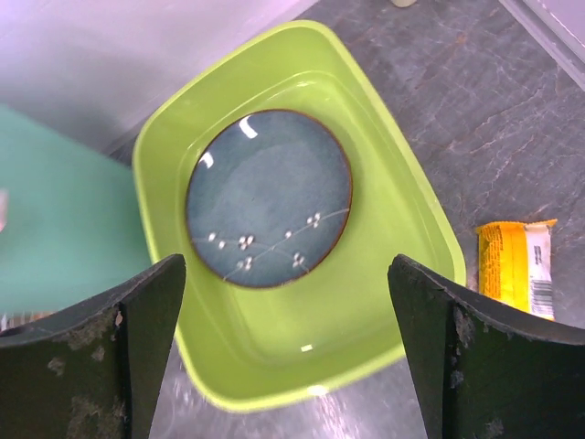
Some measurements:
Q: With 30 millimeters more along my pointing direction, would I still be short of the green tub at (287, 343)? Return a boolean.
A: True
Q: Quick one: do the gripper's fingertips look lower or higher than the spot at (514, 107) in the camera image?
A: Lower
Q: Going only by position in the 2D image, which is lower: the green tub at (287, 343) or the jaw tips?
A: The green tub at (287, 343)
